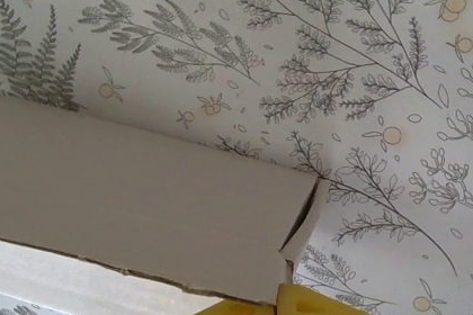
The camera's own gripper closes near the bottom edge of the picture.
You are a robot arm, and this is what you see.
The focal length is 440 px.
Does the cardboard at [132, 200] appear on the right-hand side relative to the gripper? no
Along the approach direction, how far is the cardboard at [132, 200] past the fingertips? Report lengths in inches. 1.7 in
